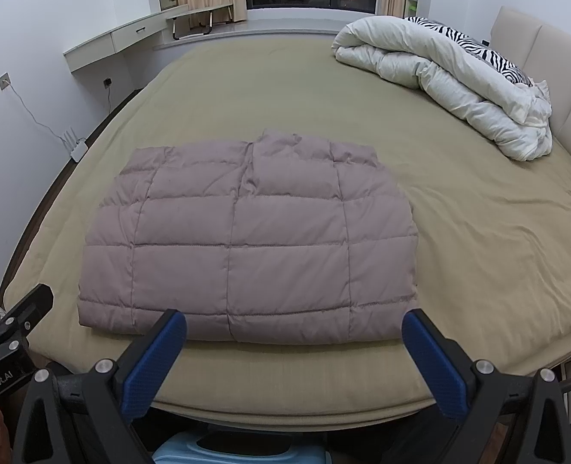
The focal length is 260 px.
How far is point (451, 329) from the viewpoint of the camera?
272 millimetres

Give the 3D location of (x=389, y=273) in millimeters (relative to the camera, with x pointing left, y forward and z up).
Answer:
(-114, 271, -45)

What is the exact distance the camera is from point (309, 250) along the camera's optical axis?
0.925ft

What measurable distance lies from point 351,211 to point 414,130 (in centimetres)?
42.4

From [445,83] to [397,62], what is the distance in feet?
0.668

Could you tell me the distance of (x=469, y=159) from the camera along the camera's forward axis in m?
0.502

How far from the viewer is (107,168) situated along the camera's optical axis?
49.7cm

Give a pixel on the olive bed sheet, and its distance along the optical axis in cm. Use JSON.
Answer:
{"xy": [507, 237], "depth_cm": 35.3}

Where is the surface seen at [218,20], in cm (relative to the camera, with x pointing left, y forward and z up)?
(69.5, 196.3, 213.2)

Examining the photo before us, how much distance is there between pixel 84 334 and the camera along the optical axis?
10.75 inches

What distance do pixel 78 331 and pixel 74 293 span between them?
69 millimetres

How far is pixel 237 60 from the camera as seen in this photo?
91.1 centimetres

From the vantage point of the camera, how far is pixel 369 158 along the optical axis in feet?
1.243

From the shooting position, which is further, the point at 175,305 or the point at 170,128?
the point at 170,128

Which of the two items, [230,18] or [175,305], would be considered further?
[230,18]

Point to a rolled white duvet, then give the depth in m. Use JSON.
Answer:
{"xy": [464, 78], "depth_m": 0.559}

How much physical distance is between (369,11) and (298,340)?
3.215 m

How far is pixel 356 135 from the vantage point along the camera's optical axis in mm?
529

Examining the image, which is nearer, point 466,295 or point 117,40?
point 466,295

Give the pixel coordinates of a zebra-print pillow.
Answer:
(492, 56)
